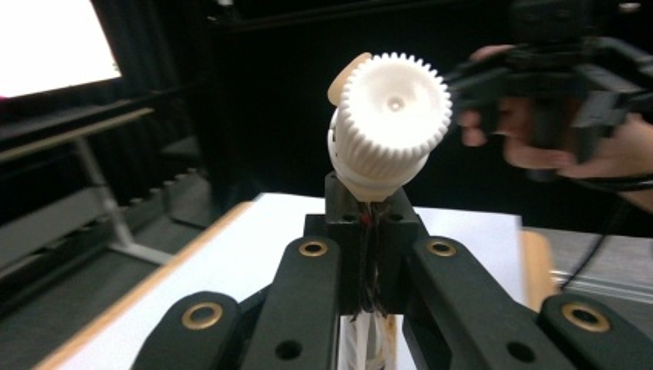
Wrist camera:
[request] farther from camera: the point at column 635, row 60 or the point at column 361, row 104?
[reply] the point at column 635, row 60
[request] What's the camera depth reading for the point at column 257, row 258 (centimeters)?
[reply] 54cm
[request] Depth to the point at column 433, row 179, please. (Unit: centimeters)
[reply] 130cm
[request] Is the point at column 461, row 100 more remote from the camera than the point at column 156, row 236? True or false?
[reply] false
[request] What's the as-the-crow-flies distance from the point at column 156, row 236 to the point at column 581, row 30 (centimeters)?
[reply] 202cm
